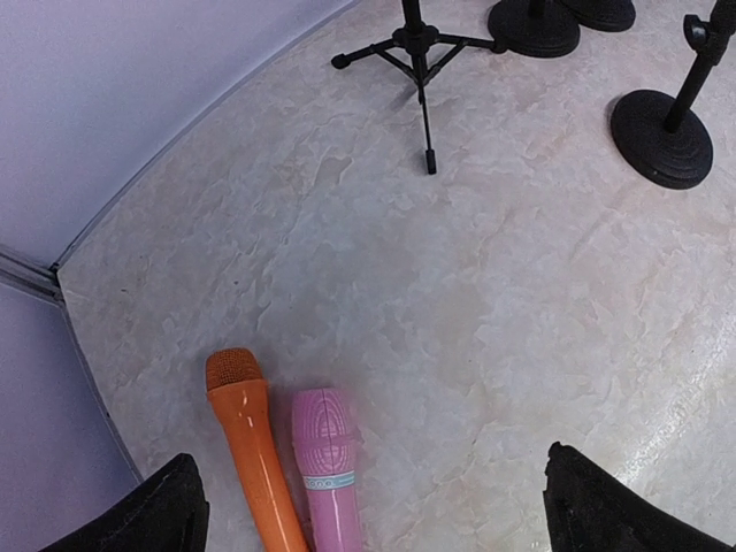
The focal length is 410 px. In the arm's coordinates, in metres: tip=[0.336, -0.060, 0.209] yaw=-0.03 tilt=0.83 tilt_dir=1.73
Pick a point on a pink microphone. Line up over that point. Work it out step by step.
Pink microphone: at (323, 424)
Spot straight below the gripper: (431, 439)
Gap right in the image ≈ -0.067 m
Gap up in the image ≈ 0.013 m
Image right, in the arm's axes = (cos(yaw), sin(yaw)) = (cos(-0.03), sin(-0.03)) = (1.000, -0.030)
Image up, in the arm's axes = (-sin(yaw), cos(yaw)) = (0.030, 1.000)
Move = gap right × image right + gap up × image up = -0.067 × (1.000, -0.030) + 0.013 × (0.030, 1.000) = (-0.067, 0.015) m
Goal = tip + move = (0.336, -0.060) + (-0.067, 0.015) = (0.269, -0.045) m
Distance to move = √((-0.067)² + 0.015²) = 0.069 m
Lined up before the move (within 0.02 m)? 0.069 ≥ 0.02, so no
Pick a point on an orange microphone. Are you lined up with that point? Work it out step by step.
Orange microphone: at (236, 384)
Spot straight below the gripper: (431, 439)
Gap right in the image ≈ -0.132 m
Gap up in the image ≈ 0.040 m
Image right, in the arm's axes = (cos(yaw), sin(yaw)) = (cos(-0.03), sin(-0.03)) = (1.000, -0.030)
Image up, in the arm's axes = (-sin(yaw), cos(yaw)) = (0.030, 1.000)
Move = gap right × image right + gap up × image up = -0.132 × (1.000, -0.030) + 0.040 × (0.030, 1.000) = (-0.131, 0.044) m
Goal = tip + move = (0.336, -0.060) + (-0.131, 0.044) = (0.205, -0.016) m
Distance to move = √((-0.131)² + 0.044²) = 0.138 m
Lined up (within 0.02 m)? 0.138 ≥ 0.02, so no
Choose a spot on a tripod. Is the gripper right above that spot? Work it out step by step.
Tripod: at (415, 37)
Spot straight below the gripper: (431, 439)
Gap right in the image ≈ 0.019 m, ignoring height (the point only appears left of the landing spot because of the viewpoint)
Gap up in the image ≈ 0.318 m
Image right, in the arm's axes = (cos(yaw), sin(yaw)) = (cos(-0.03), sin(-0.03)) = (1.000, -0.030)
Image up, in the arm's axes = (-sin(yaw), cos(yaw)) = (0.030, 1.000)
Move = gap right × image right + gap up × image up = 0.019 × (1.000, -0.030) + 0.318 × (0.030, 1.000) = (0.029, 0.317) m
Goal = tip + move = (0.336, -0.060) + (0.029, 0.317) = (0.365, 0.257) m
Distance to move = √(0.029² + 0.317²) = 0.318 m
Lined up (within 0.02 m)? 0.318 ≥ 0.02, so no
